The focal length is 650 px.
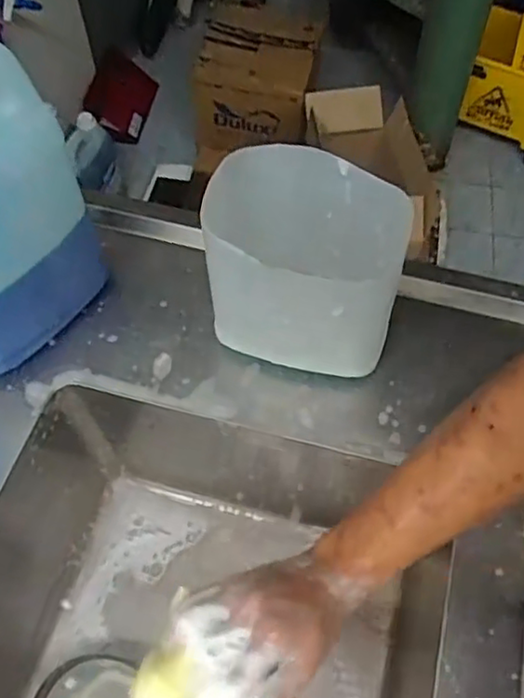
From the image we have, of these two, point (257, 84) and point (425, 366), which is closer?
point (425, 366)

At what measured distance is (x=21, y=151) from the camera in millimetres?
598

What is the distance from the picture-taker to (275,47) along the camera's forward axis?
6.333ft

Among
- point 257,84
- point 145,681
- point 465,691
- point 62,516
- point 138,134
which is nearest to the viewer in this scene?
point 145,681

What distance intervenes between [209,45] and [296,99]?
0.999ft

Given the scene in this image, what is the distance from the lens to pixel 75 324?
78.9 cm

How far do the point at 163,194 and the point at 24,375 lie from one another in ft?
4.61

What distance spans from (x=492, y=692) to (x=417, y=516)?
23.1 cm

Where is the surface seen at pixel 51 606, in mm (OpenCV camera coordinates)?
(-284, 348, 906)

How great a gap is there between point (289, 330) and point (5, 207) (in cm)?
29.2

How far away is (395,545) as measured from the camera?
0.48 meters

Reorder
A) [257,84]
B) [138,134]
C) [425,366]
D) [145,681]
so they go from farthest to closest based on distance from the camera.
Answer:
[138,134]
[257,84]
[425,366]
[145,681]

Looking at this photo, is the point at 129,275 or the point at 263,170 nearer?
the point at 263,170

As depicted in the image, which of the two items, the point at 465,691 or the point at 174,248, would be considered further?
the point at 174,248

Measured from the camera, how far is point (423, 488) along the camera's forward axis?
47.9 cm

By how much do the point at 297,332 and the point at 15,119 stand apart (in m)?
0.33

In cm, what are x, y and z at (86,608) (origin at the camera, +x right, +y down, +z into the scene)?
(-23.9, 35.3, 91.2)

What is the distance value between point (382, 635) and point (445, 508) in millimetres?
496

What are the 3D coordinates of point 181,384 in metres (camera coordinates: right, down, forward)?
(-0.091, 0.040, 0.739)

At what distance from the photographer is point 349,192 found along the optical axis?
63.3 centimetres

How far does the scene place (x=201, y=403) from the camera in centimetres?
72.0

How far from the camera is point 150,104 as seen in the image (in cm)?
235.1

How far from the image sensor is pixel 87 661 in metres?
0.83
